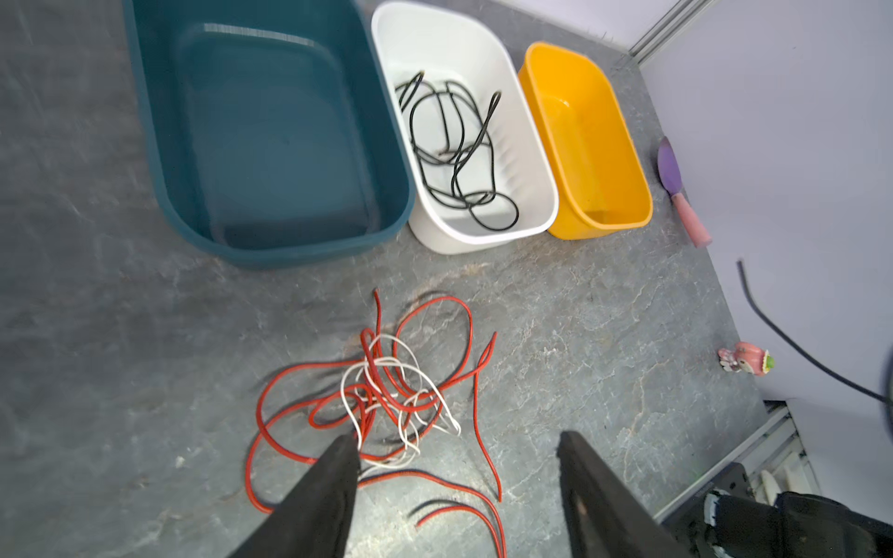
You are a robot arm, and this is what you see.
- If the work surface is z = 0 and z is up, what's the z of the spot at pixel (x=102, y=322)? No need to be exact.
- 0 cm
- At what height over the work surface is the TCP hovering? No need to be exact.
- 19 cm
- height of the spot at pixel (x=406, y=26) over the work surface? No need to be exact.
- 5 cm
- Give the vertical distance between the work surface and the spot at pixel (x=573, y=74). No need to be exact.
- 5 cm
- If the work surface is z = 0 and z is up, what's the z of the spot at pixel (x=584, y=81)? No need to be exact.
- 5 cm
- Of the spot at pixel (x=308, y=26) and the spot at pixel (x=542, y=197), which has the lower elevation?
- The spot at pixel (x=308, y=26)
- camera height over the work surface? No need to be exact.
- 28 cm
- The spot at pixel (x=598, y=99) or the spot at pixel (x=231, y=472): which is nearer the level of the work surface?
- The spot at pixel (x=231, y=472)
